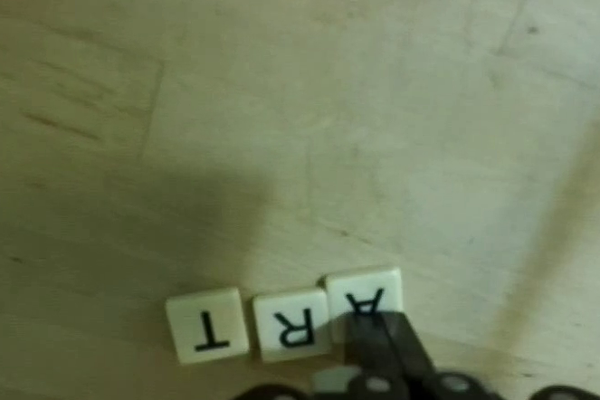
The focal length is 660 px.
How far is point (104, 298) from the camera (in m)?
0.167
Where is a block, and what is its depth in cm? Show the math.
Position in the image: (365, 283)
Edges: (329, 309), (402, 298)
Span in pixels = sqrt((402 - 329)^2 + (309 - 298)^2) = 74 px
Physical span ≈ 1.9 cm
Depth = focal length * physical span / span in pixels = 660 * 1.9 / 74 = 16.9 cm
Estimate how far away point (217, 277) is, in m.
0.166
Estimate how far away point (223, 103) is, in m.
0.147
